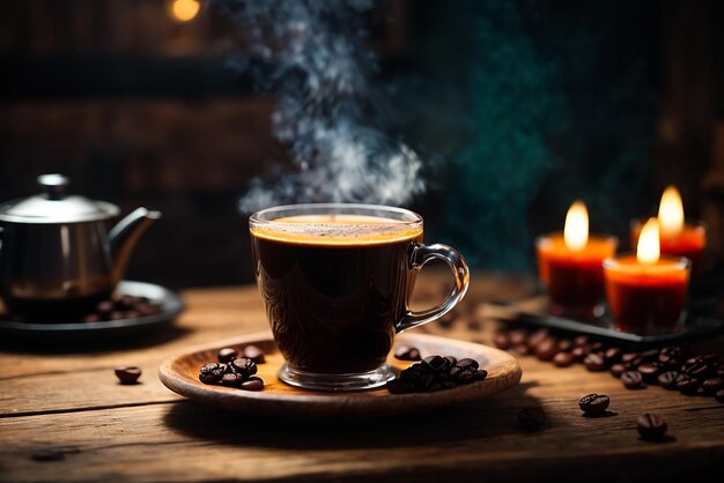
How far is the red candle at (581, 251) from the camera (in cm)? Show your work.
Edge pixels: (577, 200), (577, 315)
Real span ≈ 7.8 cm
Span in pixels = 315 - 200 = 115 px
Focal length ≈ 1000 px
Depth = focal length * real span / span in pixels = 1000 * 7.8 / 115 = 67.8 cm
